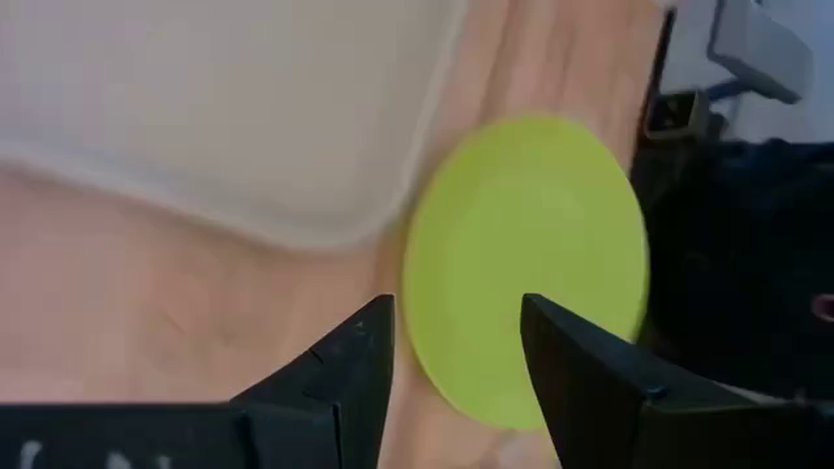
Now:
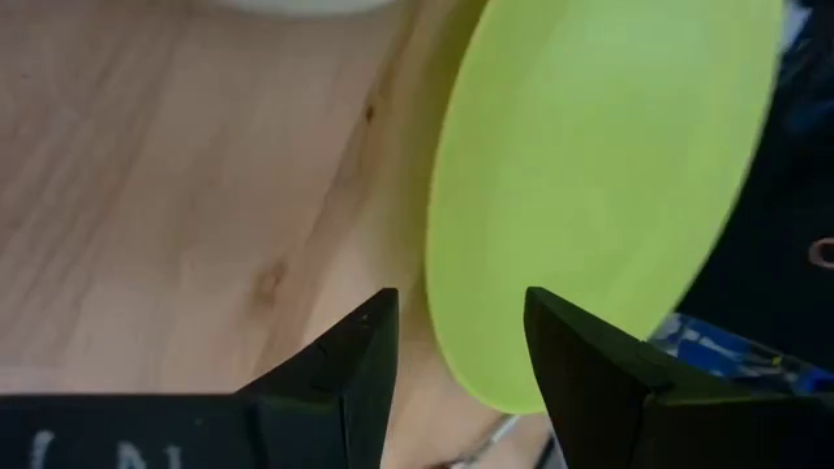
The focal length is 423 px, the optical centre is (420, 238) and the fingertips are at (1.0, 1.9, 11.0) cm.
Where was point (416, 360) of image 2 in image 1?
[421, 398]
